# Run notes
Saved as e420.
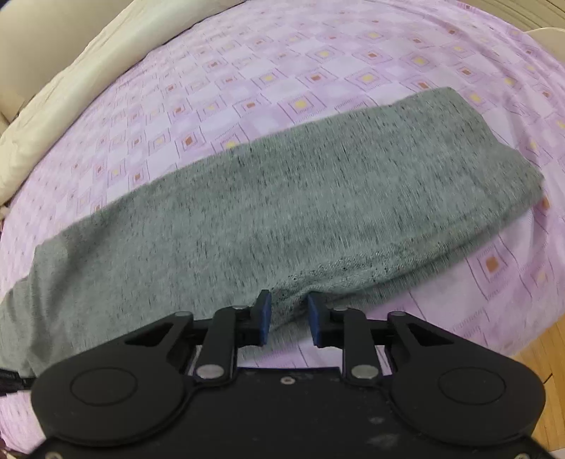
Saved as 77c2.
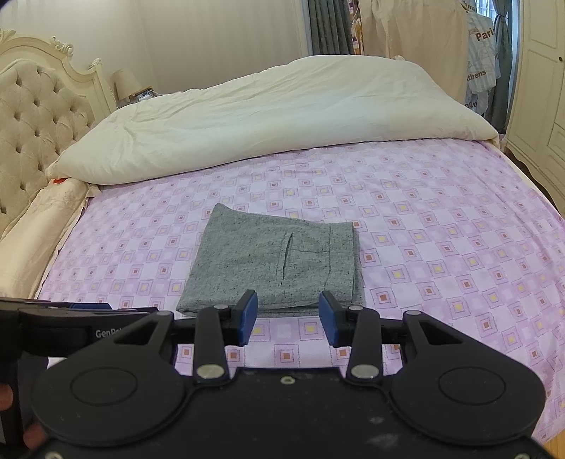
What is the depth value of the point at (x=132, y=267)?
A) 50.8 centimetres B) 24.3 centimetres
A
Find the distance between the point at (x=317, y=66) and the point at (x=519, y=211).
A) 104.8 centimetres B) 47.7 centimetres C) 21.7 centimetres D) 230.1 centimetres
A
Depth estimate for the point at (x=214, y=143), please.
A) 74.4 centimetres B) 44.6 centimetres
A
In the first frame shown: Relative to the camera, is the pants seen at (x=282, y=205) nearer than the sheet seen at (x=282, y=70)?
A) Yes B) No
A
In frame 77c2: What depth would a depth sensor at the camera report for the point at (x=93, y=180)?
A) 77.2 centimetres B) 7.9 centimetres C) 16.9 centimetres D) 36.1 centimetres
A
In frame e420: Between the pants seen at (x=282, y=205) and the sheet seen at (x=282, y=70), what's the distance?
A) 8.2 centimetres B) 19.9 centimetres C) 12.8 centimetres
B
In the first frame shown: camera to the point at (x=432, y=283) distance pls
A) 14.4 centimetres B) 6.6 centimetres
A
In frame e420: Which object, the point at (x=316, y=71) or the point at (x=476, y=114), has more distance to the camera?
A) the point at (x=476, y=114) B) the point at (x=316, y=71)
B
